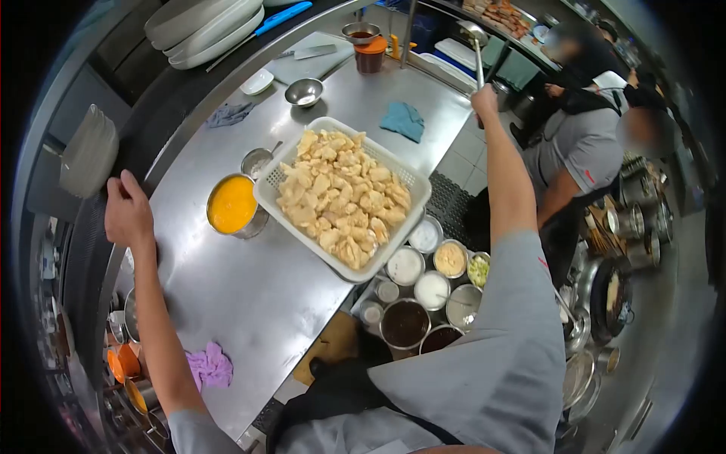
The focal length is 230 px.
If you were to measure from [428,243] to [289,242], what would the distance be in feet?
1.492

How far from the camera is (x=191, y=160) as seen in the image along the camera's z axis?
0.680m

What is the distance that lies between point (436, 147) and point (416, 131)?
0.106 m

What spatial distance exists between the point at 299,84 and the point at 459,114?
67.4cm

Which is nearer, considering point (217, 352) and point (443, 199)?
point (217, 352)

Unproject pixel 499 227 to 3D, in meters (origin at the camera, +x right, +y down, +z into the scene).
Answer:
(0.206, -0.008, 0.328)

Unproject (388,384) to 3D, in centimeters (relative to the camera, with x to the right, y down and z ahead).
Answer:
(2.8, 21.0, 27.2)

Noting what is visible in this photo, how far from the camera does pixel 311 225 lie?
0.618 m

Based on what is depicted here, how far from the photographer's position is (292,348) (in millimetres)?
647

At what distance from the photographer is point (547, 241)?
3.488 feet

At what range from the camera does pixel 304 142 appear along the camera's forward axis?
65.0 cm

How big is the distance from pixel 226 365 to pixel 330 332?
905mm

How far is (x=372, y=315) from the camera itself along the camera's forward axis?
566mm

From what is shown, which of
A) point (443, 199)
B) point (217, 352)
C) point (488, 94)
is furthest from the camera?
point (443, 199)

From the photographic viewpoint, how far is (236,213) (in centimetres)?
61.8

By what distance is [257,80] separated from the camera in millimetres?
802

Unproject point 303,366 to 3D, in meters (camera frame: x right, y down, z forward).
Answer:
(-0.434, 0.897, 1.329)

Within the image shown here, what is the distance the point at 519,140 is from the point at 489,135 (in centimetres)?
197.5

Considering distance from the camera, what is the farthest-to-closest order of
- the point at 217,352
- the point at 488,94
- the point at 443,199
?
the point at 443,199 > the point at 217,352 > the point at 488,94

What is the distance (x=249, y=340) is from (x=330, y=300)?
1.037 ft

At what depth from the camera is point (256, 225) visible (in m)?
0.670

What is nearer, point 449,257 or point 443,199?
point 449,257
